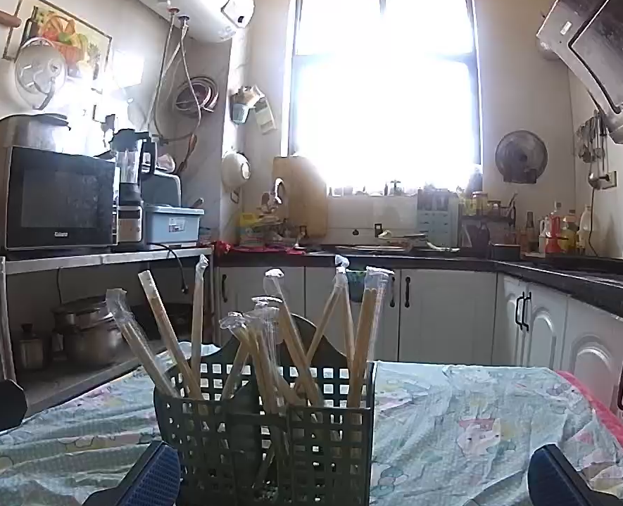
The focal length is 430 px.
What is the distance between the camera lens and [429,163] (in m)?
2.393

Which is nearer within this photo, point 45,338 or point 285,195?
point 45,338

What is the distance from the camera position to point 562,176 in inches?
82.63

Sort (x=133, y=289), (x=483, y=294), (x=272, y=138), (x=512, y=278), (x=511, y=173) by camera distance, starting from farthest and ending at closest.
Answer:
(x=272, y=138) → (x=511, y=173) → (x=133, y=289) → (x=483, y=294) → (x=512, y=278)

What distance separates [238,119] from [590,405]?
2279 millimetres

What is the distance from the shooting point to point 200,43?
2240 mm

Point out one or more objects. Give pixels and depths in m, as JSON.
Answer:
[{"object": "dark microwave", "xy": [55, 198], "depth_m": 1.023}]

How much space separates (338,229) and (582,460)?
212.1cm

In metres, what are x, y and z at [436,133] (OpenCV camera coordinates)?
(0.708, -0.719, 2.394)

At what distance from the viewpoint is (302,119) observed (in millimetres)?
2582

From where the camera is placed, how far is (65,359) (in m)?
1.225

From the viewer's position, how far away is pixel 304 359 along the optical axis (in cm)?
32.1

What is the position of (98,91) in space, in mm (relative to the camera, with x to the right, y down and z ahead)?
(-935, -743, 1649)

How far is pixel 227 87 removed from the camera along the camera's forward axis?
2.253 meters

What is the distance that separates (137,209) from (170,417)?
1249 mm

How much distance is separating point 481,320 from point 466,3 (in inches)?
82.05

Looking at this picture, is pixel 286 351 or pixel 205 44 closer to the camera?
pixel 286 351

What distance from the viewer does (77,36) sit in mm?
1462
